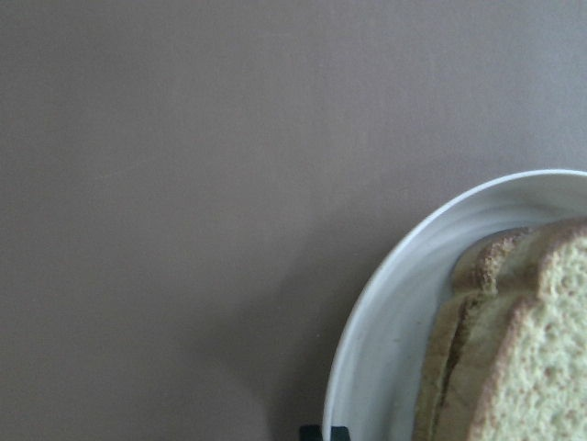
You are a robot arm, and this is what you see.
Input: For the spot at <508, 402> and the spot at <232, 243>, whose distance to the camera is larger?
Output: The spot at <232, 243>.
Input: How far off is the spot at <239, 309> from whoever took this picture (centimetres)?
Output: About 17.9 centimeters from the camera.
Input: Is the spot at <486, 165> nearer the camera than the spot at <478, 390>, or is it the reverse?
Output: The spot at <478, 390> is closest.
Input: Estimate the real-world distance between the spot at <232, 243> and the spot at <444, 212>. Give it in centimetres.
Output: That's roughly 9.0 centimeters.
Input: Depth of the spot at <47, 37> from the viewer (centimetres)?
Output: Estimated at 17.4 centimeters.
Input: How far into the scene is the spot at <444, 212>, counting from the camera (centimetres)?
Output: It's roughly 17.9 centimeters from the lens.
